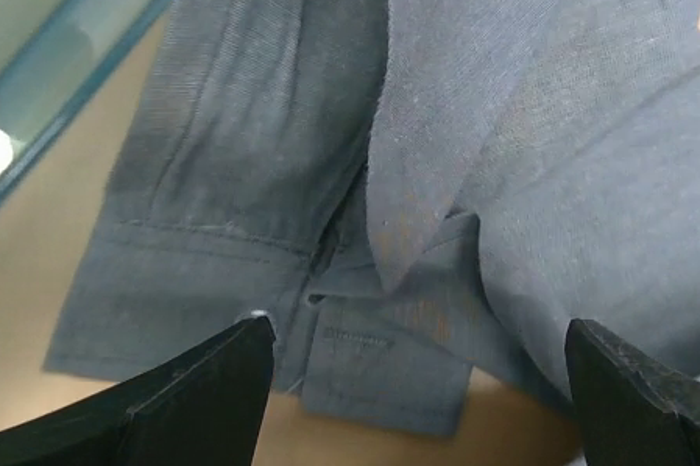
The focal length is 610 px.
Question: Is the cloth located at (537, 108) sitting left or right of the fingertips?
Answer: Right.

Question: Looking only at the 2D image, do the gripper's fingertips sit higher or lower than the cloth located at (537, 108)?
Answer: Lower.

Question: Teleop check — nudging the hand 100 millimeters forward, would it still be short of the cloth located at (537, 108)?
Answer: Nope.

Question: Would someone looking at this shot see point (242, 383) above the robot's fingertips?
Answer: Nope.

